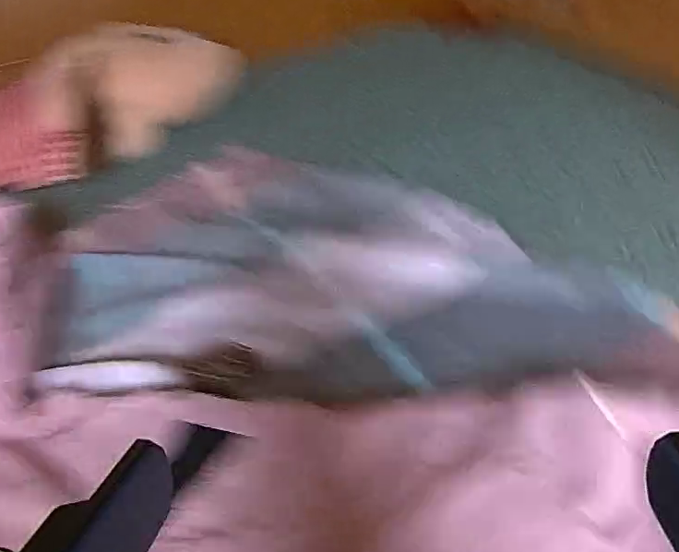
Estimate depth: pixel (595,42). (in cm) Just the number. 88.4
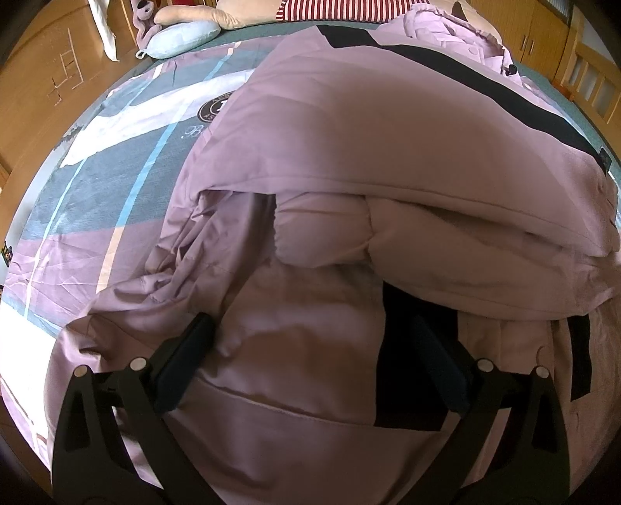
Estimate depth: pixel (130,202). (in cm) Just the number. 17.3
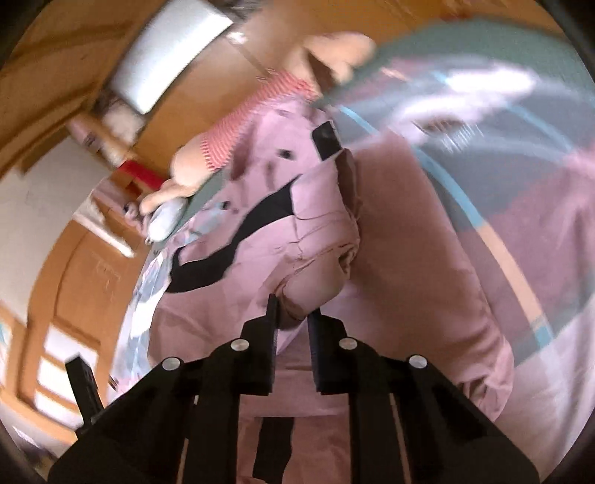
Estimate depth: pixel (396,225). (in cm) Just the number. 18.7
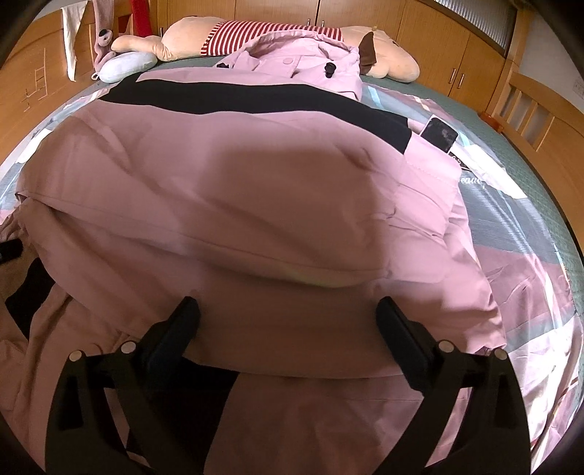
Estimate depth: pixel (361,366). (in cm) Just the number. 8.7
